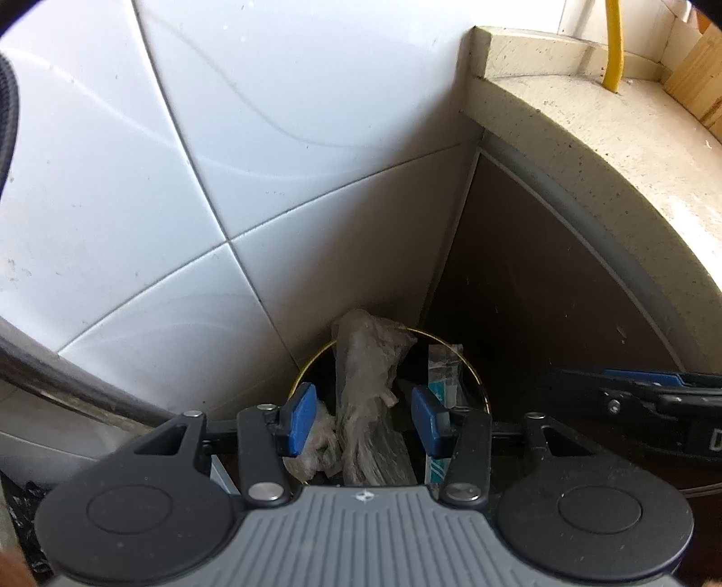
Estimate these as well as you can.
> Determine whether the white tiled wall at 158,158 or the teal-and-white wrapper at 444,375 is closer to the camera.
white tiled wall
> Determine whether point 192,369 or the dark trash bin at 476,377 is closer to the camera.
point 192,369
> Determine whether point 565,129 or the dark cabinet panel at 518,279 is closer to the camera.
point 565,129
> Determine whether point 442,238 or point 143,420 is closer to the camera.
point 143,420
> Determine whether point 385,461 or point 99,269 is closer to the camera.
point 99,269
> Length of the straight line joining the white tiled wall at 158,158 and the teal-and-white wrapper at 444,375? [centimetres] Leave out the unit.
32.7
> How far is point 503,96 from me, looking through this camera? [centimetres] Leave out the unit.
19.3
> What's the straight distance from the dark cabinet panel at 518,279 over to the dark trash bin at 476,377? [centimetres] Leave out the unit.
11.9
